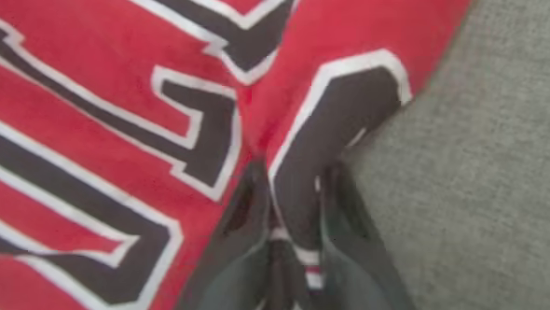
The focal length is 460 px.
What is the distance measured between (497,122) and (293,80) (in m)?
0.041

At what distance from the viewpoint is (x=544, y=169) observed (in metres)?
0.082

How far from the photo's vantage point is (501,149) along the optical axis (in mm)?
85

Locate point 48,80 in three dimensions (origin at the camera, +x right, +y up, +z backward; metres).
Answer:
(-0.050, 0.016, -0.104)

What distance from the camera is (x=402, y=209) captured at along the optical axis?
0.087 metres

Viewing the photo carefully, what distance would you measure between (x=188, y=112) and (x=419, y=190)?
0.162 ft

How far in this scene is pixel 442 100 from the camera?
0.091m

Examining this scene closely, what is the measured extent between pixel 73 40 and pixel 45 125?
2.0 centimetres

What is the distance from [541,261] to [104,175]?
0.276 ft

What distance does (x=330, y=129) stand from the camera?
0.085m

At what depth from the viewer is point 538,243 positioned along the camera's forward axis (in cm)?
7.9

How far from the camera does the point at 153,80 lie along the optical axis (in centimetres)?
9.8

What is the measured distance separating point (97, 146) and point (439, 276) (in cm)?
7.2

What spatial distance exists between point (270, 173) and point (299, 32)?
0.027m

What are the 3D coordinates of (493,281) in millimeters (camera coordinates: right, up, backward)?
(38, -22, -79)

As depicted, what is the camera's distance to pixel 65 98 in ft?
0.334

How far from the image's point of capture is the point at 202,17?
94 mm

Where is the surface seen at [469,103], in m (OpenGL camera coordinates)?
(0.039, 0.010, -0.090)
